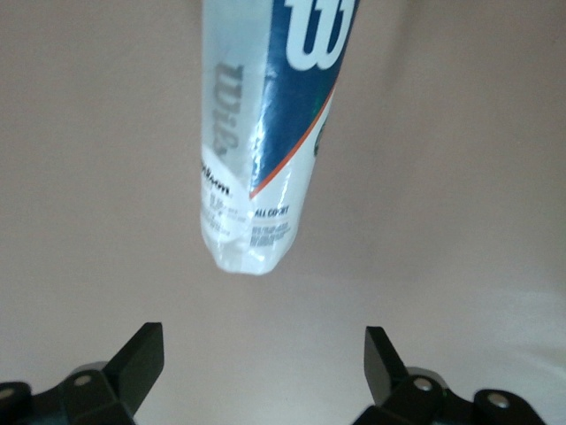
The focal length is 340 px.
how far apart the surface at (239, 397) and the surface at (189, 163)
As the crow flies, the surface at (239, 397) to the surface at (189, 163) is 20.5 inches.

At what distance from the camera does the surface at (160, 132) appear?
From the look of it, the surface at (160, 132) is 10.1 inches from the camera.

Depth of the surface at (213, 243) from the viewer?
The depth of the surface at (213, 243) is 9.7 inches.

